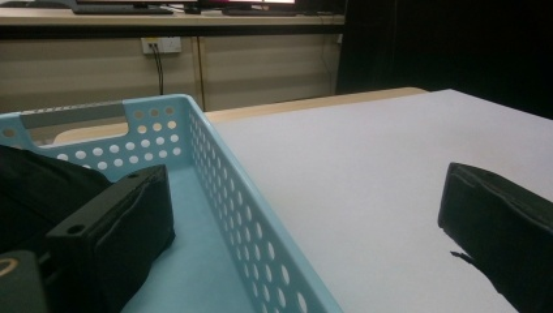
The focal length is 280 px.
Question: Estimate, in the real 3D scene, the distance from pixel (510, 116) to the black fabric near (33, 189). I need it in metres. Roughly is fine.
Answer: 0.69 metres

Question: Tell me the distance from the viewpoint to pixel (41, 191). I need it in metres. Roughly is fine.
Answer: 0.18 metres

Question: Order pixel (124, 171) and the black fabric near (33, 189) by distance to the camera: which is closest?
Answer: the black fabric near (33, 189)

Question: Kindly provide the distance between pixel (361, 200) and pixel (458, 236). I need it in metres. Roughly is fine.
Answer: 0.21 metres

